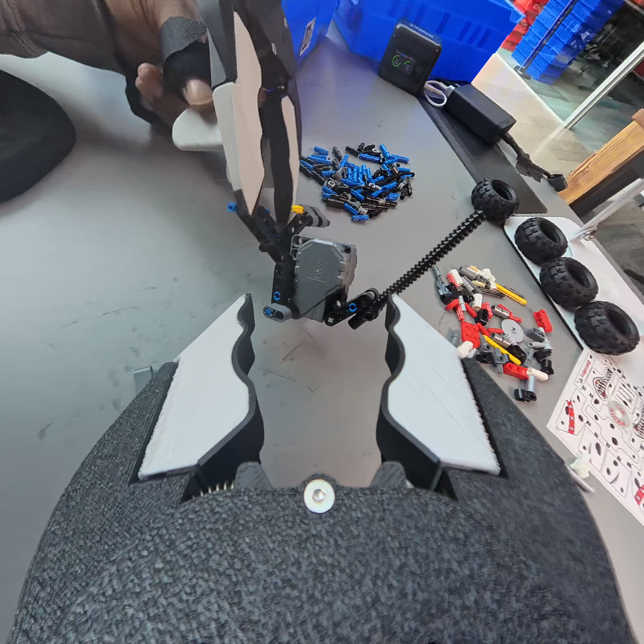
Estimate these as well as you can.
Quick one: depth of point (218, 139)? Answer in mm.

Approximately 159 mm.

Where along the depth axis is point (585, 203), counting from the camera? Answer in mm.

Approximately 1499 mm.

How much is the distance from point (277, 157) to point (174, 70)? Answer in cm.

Approximately 7.2 cm.

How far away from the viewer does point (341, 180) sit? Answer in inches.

Approximately 10.8 in.

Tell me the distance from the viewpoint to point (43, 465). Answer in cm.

Approximately 12.5 cm.

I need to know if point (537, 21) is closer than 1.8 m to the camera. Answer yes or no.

No.

